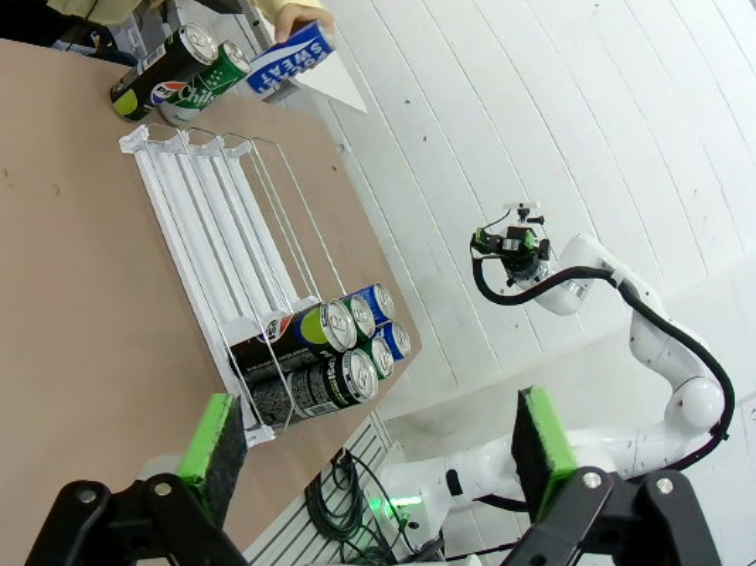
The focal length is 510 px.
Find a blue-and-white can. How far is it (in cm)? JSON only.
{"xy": [286, 58], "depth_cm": 67.7}
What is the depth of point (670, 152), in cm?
152.3
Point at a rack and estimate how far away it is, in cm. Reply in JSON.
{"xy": [217, 203], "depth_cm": 66.9}
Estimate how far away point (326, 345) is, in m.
0.492
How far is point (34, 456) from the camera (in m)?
0.330
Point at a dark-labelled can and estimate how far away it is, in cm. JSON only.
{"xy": [309, 337], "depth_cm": 49.7}
